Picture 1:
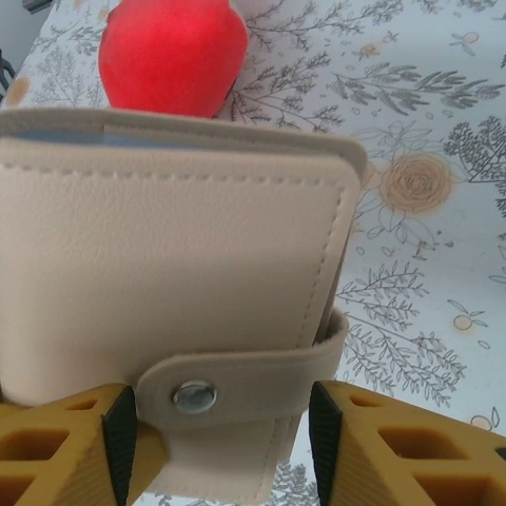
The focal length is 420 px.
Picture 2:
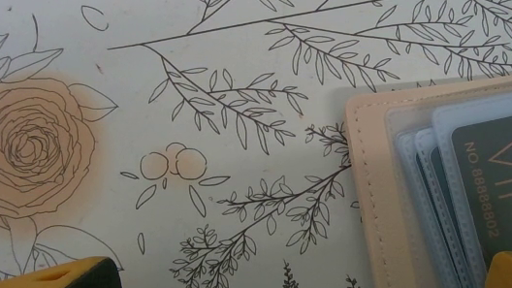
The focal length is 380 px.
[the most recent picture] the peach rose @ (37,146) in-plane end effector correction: left 3.1in, up 0.8in
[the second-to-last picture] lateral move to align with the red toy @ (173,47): left 1.2in
